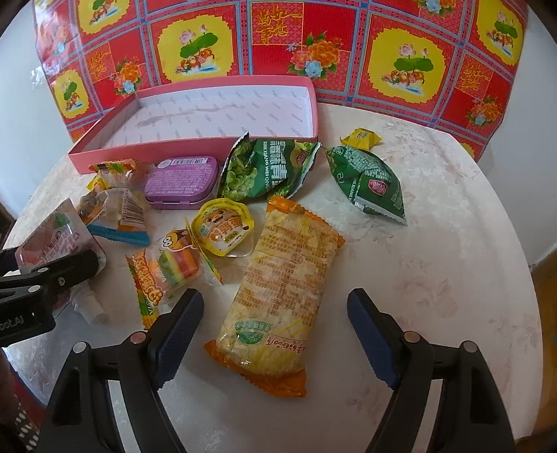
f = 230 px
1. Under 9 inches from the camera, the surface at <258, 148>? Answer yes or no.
Yes.
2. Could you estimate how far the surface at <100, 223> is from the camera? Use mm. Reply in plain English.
Looking through the camera, the surface at <100, 223> is about 116 millimeters away.
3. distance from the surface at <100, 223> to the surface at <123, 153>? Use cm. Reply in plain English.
The distance of the surface at <100, 223> from the surface at <123, 153> is about 8.7 centimeters.
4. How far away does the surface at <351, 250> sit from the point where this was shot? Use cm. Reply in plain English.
In camera coordinates, the surface at <351, 250> has a depth of 13.6 centimeters.
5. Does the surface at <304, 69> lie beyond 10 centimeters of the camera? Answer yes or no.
Yes.
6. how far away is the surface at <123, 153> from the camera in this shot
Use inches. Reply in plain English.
The surface at <123, 153> sits 6.5 inches from the camera.
